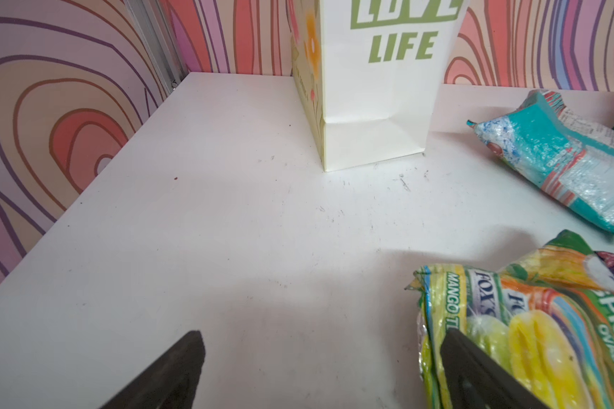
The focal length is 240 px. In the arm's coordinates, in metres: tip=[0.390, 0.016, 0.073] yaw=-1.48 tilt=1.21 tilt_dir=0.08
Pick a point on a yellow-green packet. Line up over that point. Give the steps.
Yellow-green packet: pixel (529, 332)
Spot straight below the gripper: (314, 375)
Gap right in the image ≈ 0.100 m
Gap up in the image ≈ 0.008 m
Image right, in the arm's axes = (cos(yaw), sin(yaw)) = (cos(-1.48), sin(-1.48)) = (0.091, -0.996)
Image up, in the arm's axes = (-sin(yaw), cos(yaw)) = (0.996, 0.091)
Move = gap right × image right + gap up × image up = 0.100 × (0.091, -0.996) + 0.008 × (0.996, 0.091) = (0.017, -0.099) m
New position = tip + move = (0.390, 0.016) + (0.017, -0.099) = (0.407, -0.083) m
Length of the move = √(0.017² + (-0.099)²) = 0.100 m
Lined up to begin with (within 0.02 m)? 0.100 ≥ 0.02, so no
